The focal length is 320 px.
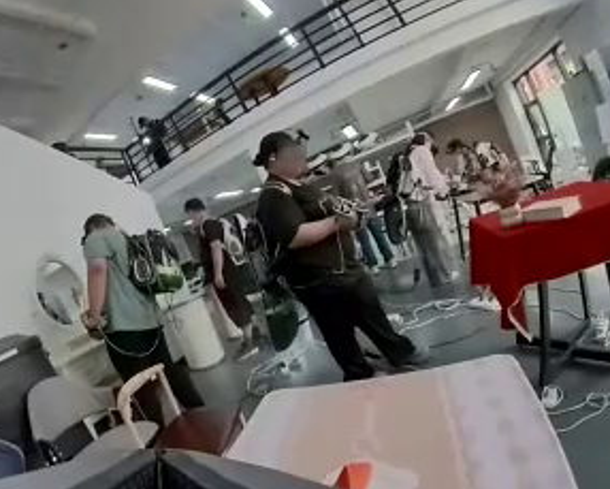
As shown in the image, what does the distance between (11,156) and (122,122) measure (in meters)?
5.34

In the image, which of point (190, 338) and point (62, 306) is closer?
point (62, 306)

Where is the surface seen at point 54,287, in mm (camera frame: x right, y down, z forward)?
(-1914, 294, 1980)

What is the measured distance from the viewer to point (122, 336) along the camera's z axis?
1520 millimetres

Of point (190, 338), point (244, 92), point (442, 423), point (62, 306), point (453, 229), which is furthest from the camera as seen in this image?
point (244, 92)

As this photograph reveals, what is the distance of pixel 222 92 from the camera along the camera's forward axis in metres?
5.45

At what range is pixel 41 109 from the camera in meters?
5.68

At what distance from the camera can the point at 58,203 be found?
2271 millimetres

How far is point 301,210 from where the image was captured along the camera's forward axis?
1.73 metres

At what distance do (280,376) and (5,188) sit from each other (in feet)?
8.79

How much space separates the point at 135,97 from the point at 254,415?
802.5 cm

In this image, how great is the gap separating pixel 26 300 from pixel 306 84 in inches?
173.42

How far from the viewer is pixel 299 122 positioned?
489.5 centimetres

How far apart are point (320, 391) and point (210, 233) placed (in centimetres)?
226.5

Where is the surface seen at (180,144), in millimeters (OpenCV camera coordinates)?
(-2127, -1892, 5560)

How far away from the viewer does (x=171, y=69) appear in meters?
6.57

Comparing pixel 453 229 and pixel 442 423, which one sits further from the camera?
pixel 453 229

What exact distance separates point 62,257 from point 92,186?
943 mm

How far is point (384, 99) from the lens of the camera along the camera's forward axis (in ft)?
17.61

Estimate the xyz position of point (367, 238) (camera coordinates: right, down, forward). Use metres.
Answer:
(0.818, -0.086, 4.529)

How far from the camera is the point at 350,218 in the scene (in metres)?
1.71

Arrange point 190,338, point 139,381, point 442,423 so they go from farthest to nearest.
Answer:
point 190,338, point 139,381, point 442,423

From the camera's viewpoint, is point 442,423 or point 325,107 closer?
point 442,423
